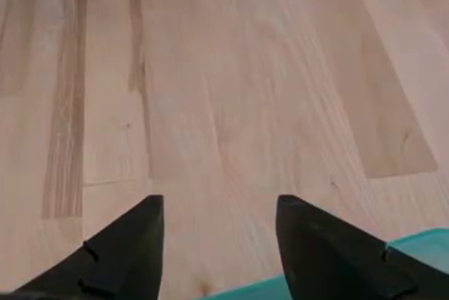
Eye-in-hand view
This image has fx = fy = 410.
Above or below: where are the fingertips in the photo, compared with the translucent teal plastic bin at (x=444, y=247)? above
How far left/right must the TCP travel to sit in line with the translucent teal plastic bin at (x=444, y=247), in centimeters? right: 11.0 cm
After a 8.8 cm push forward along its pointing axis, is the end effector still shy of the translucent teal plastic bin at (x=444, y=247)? no
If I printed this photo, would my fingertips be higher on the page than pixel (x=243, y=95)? no
